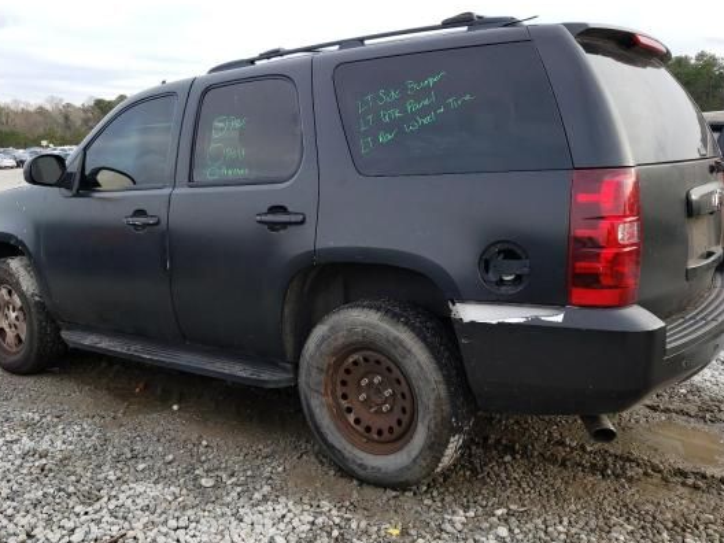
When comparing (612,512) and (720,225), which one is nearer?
(612,512)

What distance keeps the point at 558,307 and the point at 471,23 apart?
1291mm

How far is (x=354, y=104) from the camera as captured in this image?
3.10 m

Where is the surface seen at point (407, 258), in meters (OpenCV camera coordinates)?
(0.19, -0.05, 2.83)

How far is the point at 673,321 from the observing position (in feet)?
9.38

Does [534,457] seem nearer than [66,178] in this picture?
Yes

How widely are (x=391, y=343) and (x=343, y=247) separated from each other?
1.53 feet

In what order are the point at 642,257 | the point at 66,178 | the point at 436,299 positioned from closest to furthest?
1. the point at 642,257
2. the point at 436,299
3. the point at 66,178

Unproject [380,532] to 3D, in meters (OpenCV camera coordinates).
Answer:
(0.07, 1.05, 2.76)

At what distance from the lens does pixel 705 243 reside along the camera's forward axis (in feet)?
10.5

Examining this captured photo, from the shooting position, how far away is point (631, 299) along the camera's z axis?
2538 millimetres

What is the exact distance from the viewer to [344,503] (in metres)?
2.97

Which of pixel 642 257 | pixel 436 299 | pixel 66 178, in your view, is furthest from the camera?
pixel 66 178

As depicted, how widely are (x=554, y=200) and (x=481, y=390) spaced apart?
810 mm

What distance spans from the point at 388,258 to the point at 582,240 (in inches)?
31.1

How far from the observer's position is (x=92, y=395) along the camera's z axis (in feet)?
14.1

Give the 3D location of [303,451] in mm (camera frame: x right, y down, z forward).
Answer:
(-296, 915, 3479)

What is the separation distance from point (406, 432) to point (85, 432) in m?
1.88

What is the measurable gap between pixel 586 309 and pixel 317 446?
164cm

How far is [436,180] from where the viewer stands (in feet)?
9.19

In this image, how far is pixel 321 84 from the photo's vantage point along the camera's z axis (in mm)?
3195

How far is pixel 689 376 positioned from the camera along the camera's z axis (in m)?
2.87

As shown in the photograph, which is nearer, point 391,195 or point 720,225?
point 391,195
